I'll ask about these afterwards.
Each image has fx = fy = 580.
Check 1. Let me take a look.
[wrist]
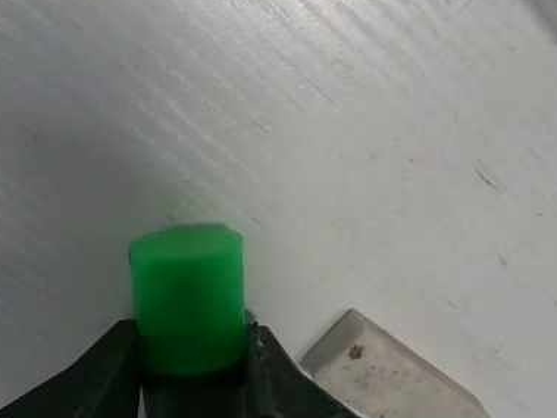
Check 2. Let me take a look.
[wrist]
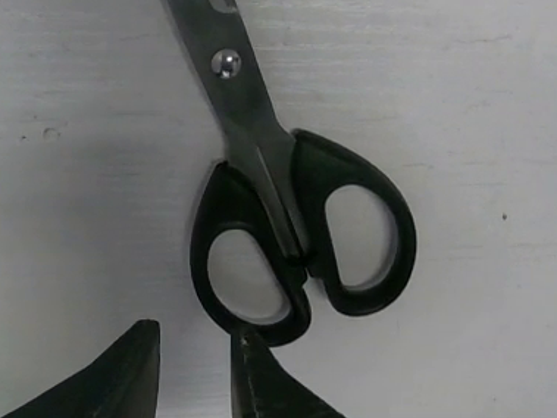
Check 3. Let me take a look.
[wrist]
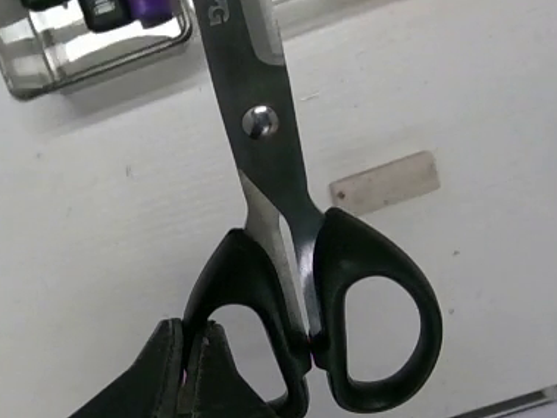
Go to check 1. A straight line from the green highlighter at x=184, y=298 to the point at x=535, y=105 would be 93 mm long.
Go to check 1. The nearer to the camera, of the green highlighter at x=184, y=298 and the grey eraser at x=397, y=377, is the green highlighter.
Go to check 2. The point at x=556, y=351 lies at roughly 215 mm from the camera.
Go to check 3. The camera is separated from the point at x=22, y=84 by 236 mm.
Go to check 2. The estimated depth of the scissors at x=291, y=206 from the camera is 159 mm.
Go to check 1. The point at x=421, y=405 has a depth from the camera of 159 mm.
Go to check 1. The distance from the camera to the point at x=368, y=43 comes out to 130 mm.
